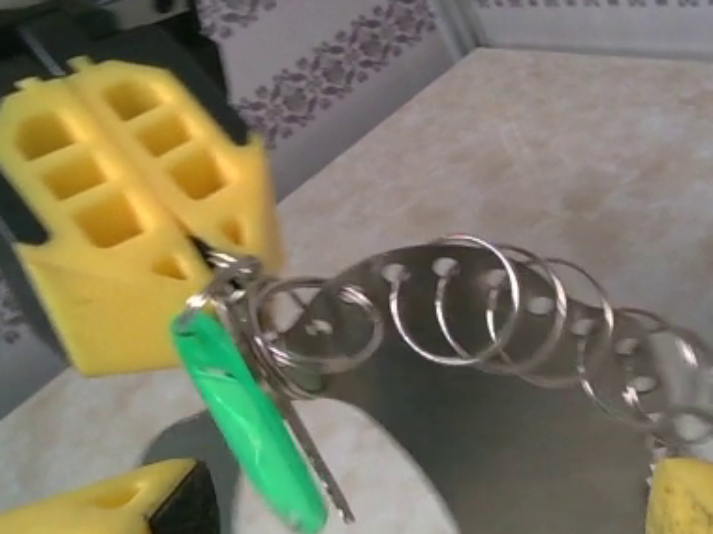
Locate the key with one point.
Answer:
(249, 416)

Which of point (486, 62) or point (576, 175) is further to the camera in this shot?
point (486, 62)

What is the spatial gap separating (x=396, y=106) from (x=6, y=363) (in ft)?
1.714

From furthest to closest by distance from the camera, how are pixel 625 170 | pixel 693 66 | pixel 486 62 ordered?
pixel 486 62 > pixel 693 66 > pixel 625 170

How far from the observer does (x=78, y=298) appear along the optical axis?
0.136 meters

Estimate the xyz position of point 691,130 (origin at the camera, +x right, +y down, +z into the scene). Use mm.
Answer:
(271, -110, 570)

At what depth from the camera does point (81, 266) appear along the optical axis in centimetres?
13.3

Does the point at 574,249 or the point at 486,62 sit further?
the point at 486,62

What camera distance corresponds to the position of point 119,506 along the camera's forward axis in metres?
0.083

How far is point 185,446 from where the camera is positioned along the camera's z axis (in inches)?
22.74

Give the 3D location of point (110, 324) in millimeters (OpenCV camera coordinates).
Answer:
(-44, 10, 139)

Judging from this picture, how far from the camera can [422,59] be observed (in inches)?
36.71

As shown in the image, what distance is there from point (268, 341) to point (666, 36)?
695mm

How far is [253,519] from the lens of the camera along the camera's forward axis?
0.486 m

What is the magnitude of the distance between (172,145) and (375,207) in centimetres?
57.0

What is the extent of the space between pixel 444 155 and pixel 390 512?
39.8 cm

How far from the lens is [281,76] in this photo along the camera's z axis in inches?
33.30

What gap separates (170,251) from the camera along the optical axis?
0.137 meters
